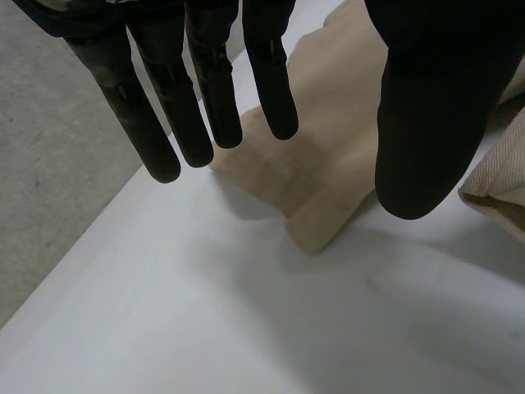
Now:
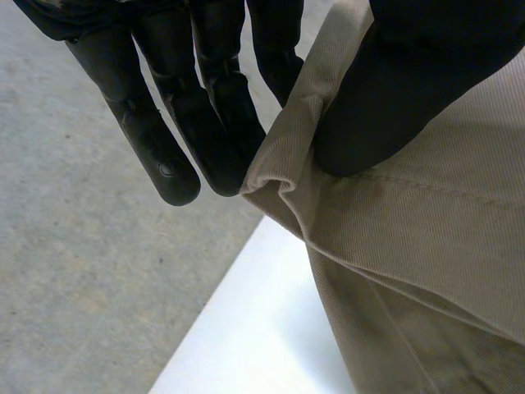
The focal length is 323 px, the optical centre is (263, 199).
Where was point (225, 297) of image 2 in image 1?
[104, 222]
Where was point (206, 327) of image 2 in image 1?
[81, 248]
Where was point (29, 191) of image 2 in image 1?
out of view
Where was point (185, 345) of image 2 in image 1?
[60, 266]
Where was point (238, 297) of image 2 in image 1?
[114, 221]
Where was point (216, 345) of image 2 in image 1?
[87, 261]
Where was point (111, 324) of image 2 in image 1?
out of view
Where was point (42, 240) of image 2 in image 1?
out of view
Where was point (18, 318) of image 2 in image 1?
out of view
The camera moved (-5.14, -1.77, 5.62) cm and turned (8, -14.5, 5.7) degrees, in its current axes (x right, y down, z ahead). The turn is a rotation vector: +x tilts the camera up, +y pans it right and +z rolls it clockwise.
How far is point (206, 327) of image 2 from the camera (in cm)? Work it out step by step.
Match in image 1: (81, 248)
Lens distortion: small
Without the rotation = (81, 248) rotated by (-8, 14.5, -5.7) degrees = (180, 301)
Parallax in x = 180 - 206 = -26 px
Pixels from centre = 180 - 263 = -83 px
Depth = (focal length × move right - pixels from centre × move ahead) / parallax = (323 × (-5.14) - (-83) × 5.62) / (-26) = (-1660.22 - (-466.46)) / (-26) = -1193.76 / (-26) = 45.9 cm
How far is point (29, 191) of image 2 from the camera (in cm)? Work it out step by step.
Match in image 1: out of view, so can't triangulate
Depth ≈ 44.7 cm
